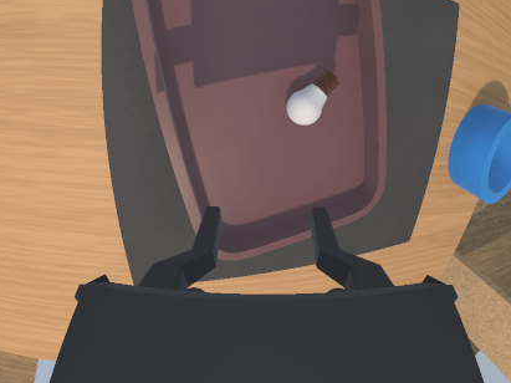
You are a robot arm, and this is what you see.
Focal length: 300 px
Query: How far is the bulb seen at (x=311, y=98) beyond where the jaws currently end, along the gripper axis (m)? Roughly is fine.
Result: 0.09 m.
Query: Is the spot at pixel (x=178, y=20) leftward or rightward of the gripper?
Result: Left.
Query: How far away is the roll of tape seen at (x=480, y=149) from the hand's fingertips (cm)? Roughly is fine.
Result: 24 cm.
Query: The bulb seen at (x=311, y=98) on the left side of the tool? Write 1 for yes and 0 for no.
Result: 0
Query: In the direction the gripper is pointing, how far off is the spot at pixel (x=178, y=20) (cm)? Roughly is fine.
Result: 10 cm.
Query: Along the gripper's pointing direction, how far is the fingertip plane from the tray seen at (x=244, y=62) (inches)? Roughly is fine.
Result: 4 in.
